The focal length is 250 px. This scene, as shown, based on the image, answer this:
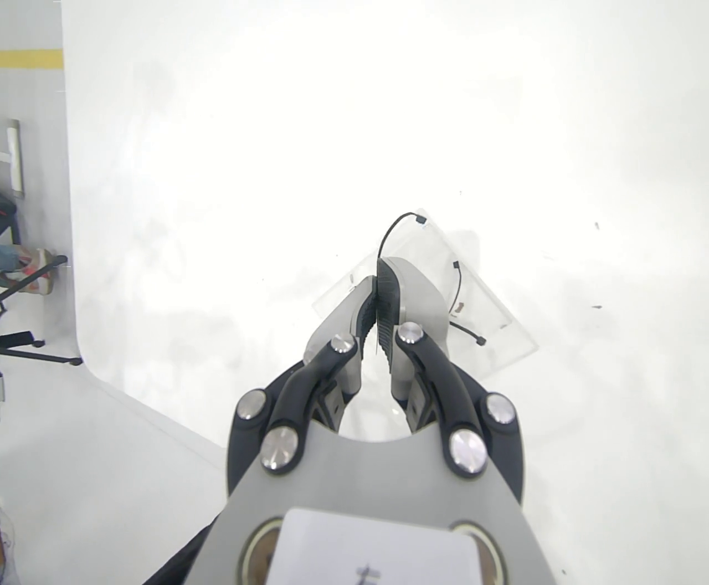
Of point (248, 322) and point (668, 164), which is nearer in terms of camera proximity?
point (668, 164)

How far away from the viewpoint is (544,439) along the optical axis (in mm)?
160

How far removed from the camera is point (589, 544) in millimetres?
158

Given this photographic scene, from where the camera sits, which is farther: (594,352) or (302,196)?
(302,196)

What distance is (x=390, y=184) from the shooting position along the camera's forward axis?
176 mm

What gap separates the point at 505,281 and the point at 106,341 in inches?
18.10

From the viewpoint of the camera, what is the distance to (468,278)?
166 millimetres

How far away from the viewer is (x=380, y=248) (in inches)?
7.20

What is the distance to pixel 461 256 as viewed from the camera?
0.166 m

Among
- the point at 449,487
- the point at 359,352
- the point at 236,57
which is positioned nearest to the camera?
the point at 449,487

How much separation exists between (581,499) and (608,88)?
0.245m

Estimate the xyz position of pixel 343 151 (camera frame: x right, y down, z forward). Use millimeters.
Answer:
(-24, -92, 185)

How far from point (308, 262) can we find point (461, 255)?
11.9cm

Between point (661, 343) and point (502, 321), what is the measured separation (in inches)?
3.10

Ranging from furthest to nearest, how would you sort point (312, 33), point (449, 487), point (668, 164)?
point (312, 33) > point (668, 164) > point (449, 487)

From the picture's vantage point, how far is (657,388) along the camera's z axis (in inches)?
5.46

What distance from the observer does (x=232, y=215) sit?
0.743ft

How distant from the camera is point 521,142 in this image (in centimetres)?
14.8

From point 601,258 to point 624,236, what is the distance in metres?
0.016

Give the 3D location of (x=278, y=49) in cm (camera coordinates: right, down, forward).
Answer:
(-7.7, -17.6, 19.4)

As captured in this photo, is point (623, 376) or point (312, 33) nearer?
point (623, 376)

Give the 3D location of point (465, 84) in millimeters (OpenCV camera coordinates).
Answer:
(56, -118, 155)

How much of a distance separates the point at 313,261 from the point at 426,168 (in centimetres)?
11.1
